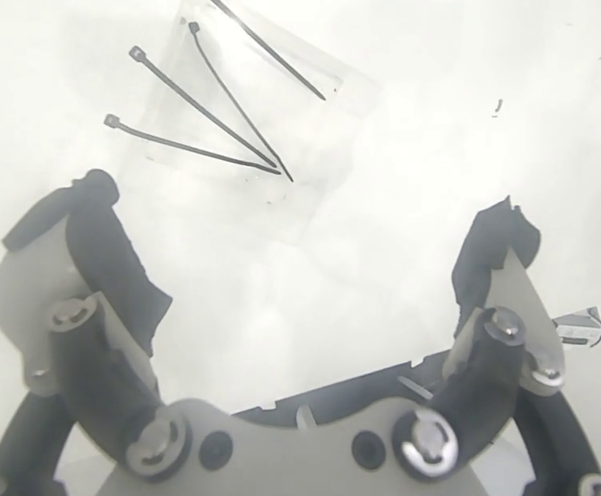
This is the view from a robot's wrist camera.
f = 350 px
From the lens, the spot at (278, 314) is about 27cm away.
From the lens, the spot at (278, 79) is about 18cm away.
From the lens, the spot at (375, 354) is about 31cm away.
From the lens, the spot at (282, 301) is about 26cm away.
From the lens, the spot at (270, 59) is about 18cm away.
From the lens, the spot at (168, 125) is about 19cm away.
The spot at (122, 319) lies at roughly 9cm from the camera.
The straight-line distance between the spot at (278, 314) and the spot at (122, 319) is 18cm.
